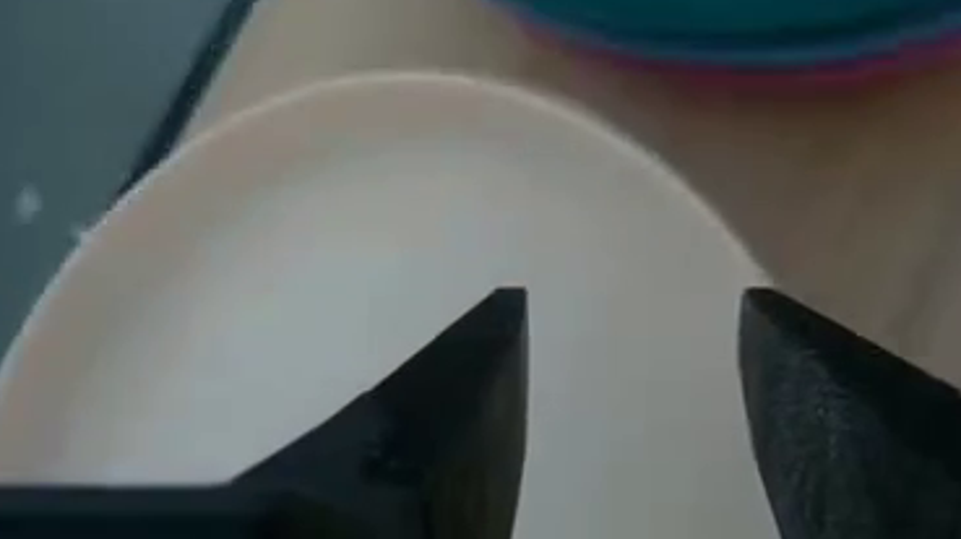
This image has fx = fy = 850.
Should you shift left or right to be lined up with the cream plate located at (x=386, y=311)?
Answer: Looks like left.
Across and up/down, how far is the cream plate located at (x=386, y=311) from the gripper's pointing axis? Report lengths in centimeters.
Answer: Move 5.1 centimeters left and 3.5 centimeters down.
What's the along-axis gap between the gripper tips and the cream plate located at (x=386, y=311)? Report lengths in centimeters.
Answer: 7.1 centimeters ahead.
